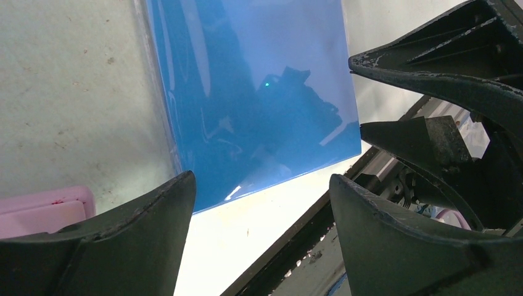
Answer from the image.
- Would a sideways shift to the camera's left take the gripper away from or toward the pink highlighter at (x=37, y=213)?
1: toward
2: away from
- 1
- Suppose the image is mirrored across its vertical midline. Is the pink highlighter at (x=37, y=213) then left or right of centre?
1: right
2: left
- 1
